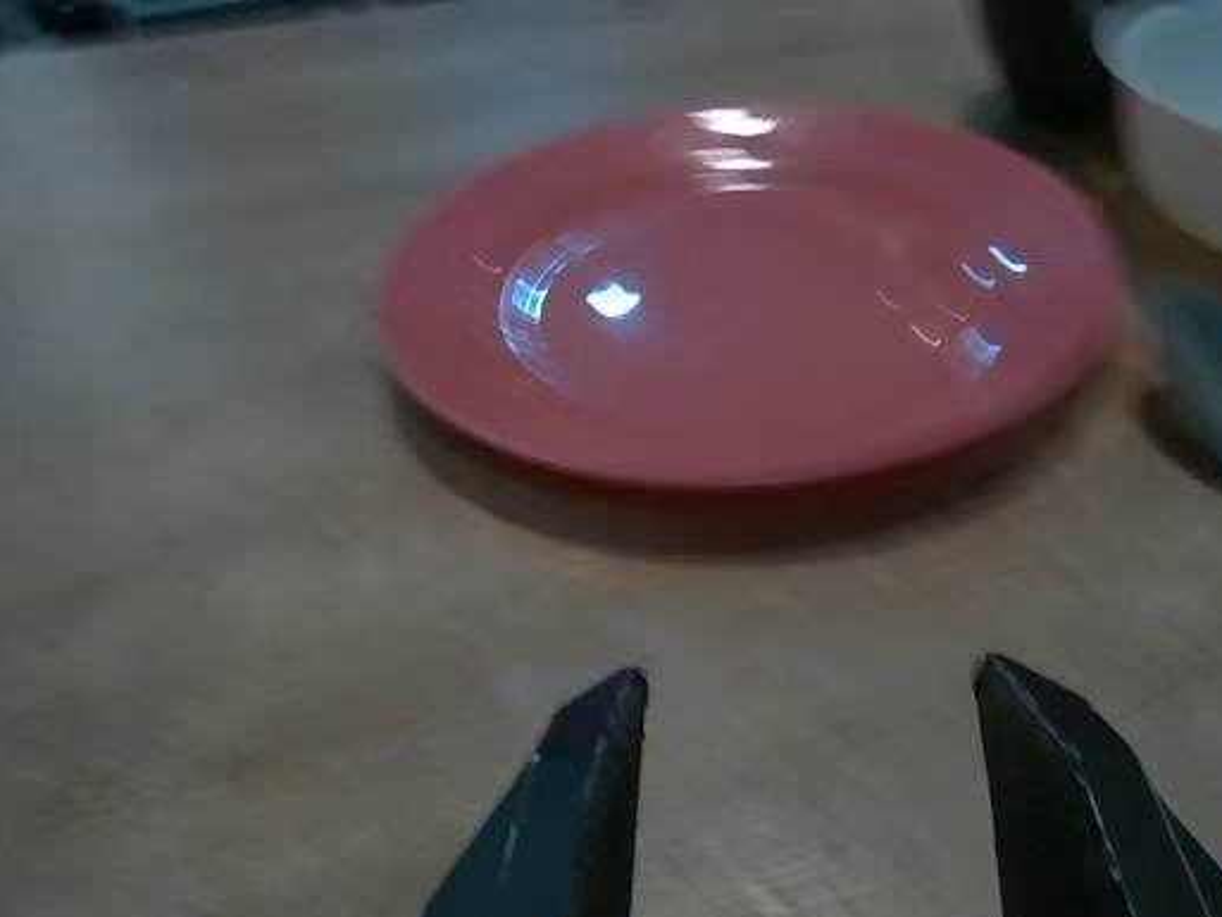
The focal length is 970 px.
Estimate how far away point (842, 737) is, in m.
0.178
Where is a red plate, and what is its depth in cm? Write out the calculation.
Location: (725, 296)
Endpoints: (384, 297), (1120, 297)
Size in the image = 1120 - 384 = 736 px
Actual size ≈ 19.0 cm
Depth = focal length · actual size / size in the image = 970 · 19.0 / 736 = 25.0 cm
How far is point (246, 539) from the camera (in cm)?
22.2
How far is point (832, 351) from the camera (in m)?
0.254
